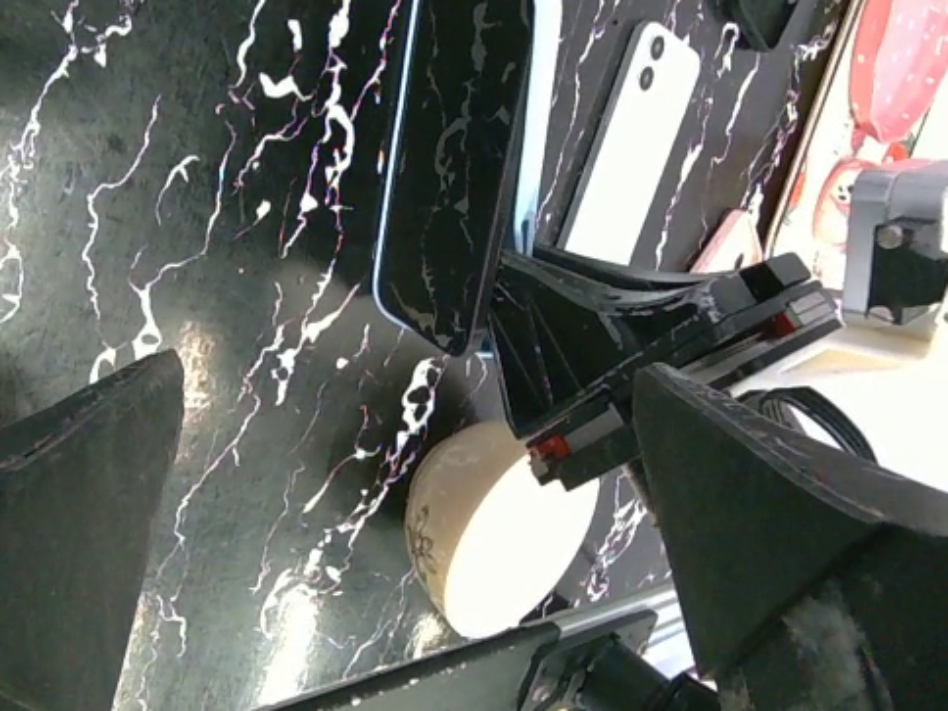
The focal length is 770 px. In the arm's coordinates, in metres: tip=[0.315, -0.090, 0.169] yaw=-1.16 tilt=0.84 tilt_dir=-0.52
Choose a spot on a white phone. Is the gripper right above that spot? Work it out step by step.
White phone: pixel (661, 69)
Spot straight below the gripper: (102, 190)
Error right in the image ≈ 0.316 m
Error up in the image ≈ 0.015 m
Image right, in the arm's axes = (cos(yaw), sin(yaw)) = (cos(-1.16), sin(-1.16)) = (0.399, -0.917)
Image up, in the arm's axes = (-sin(yaw), cos(yaw)) = (0.917, 0.399)
Move = error right × image right + error up × image up = 0.316 × (0.399, -0.917) + 0.015 × (0.917, 0.399) = (0.140, -0.284) m
Target = tip + move = (0.315, -0.090) + (0.140, -0.284) = (0.455, -0.374) m
Length of the move = √(0.140² + (-0.284)²) = 0.317 m
Lined up (within 0.02 m)? 0.317 ≥ 0.02, so no
